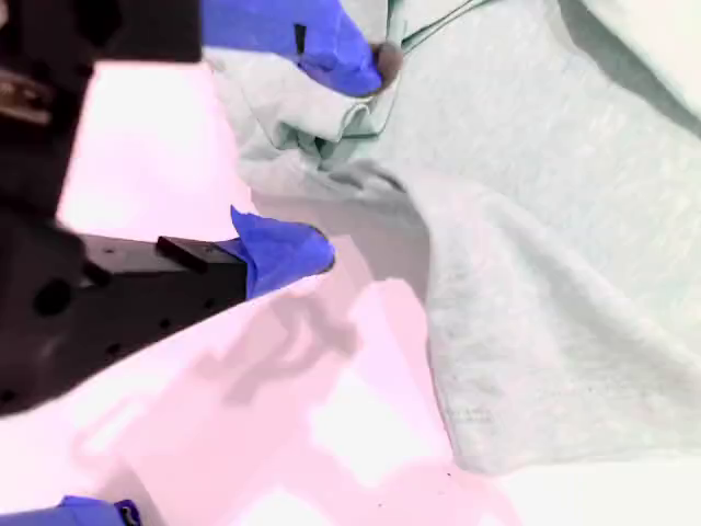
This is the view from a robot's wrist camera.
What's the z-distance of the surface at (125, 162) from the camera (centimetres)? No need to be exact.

24 centimetres

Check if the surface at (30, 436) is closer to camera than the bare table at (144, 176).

yes

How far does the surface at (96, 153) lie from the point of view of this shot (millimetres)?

251 millimetres

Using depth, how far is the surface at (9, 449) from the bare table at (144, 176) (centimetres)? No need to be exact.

14 centimetres

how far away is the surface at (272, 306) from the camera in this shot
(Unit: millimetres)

185 millimetres

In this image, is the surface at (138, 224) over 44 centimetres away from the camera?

no

